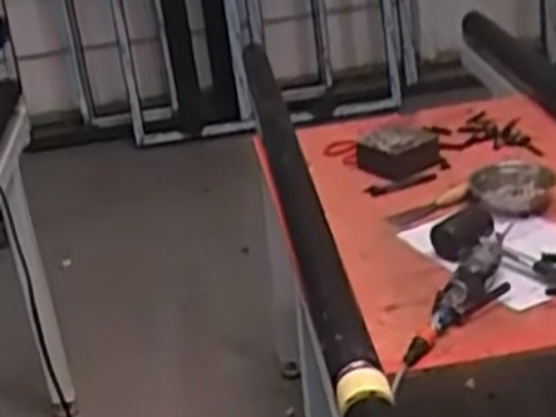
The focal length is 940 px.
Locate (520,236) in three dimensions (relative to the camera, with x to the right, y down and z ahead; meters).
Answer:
(0.375, 0.044, 1.464)

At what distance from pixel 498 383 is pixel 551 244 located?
86.1cm

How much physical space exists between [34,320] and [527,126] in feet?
4.202

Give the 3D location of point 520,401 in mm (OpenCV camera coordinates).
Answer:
(499, 396, 1951)

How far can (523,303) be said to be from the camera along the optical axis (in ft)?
4.375

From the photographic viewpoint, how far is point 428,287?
1.382 meters

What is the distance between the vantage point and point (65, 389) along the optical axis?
8.033ft

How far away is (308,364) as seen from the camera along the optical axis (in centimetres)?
192.2

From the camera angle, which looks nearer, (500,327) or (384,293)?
(500,327)

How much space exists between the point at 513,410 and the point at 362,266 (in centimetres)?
66.0

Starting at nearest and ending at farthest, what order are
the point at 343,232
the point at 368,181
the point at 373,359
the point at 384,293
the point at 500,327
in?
the point at 373,359 → the point at 500,327 → the point at 384,293 → the point at 343,232 → the point at 368,181

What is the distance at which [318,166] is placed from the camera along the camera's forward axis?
1826 millimetres

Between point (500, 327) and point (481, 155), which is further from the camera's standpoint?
point (481, 155)

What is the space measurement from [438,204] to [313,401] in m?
0.524

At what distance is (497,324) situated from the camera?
4.211 ft

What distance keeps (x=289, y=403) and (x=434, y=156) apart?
84.3cm

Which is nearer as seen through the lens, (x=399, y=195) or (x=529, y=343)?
(x=529, y=343)

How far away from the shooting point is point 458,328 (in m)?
1.262

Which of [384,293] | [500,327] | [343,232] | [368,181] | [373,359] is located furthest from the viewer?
[368,181]

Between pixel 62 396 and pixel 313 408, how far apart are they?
78.5 centimetres

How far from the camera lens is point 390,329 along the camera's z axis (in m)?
1.347

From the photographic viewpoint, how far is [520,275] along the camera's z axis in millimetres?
1357

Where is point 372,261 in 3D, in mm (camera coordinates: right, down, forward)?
(152, 86, 1520)
